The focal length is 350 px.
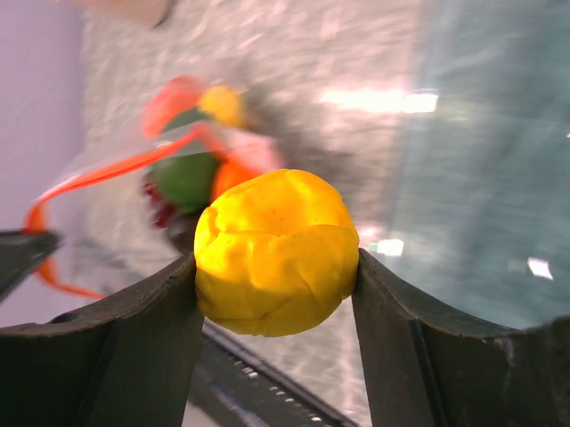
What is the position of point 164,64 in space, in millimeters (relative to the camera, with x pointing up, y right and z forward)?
(200, -174, 472)

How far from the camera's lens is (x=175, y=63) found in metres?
0.456

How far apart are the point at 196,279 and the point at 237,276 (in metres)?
0.019

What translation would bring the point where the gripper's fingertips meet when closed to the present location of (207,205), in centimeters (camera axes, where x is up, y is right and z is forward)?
(2.4, -6.8, 15.5)

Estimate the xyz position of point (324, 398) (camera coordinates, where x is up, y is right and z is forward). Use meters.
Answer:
(-0.204, 0.036, 0.378)

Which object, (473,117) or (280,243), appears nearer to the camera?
(280,243)

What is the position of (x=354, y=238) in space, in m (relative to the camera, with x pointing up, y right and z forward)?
(-0.010, 0.023, 0.128)

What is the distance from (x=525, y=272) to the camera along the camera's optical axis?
0.251 metres

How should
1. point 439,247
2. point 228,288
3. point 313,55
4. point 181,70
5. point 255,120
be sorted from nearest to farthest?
point 228,288, point 439,247, point 313,55, point 255,120, point 181,70

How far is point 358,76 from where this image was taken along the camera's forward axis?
309mm

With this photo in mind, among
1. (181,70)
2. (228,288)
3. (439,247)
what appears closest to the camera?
(228,288)

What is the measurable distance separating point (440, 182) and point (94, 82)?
589 mm

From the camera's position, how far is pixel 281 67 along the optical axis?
357 millimetres

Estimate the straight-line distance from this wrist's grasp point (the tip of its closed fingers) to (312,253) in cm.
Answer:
3.6

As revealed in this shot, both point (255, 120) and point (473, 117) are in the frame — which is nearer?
point (473, 117)

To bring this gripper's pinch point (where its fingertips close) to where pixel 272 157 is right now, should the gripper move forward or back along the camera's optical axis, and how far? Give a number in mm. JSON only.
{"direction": "forward", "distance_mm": 150}

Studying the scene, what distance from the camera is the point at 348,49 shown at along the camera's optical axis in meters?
0.311

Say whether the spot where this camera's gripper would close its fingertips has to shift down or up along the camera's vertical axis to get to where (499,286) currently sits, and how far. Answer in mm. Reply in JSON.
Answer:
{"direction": "down", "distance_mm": 39}

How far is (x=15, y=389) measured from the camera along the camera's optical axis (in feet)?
0.164

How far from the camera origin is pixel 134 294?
0.092 meters

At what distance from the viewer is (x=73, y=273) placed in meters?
0.741

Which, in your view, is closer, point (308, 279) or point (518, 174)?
point (308, 279)

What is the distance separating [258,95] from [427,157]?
19.4 centimetres

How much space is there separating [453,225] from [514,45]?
0.438 feet

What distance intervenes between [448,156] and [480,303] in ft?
0.389

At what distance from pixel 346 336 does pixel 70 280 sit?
0.658 m

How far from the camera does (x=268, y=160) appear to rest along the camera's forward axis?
29.1cm
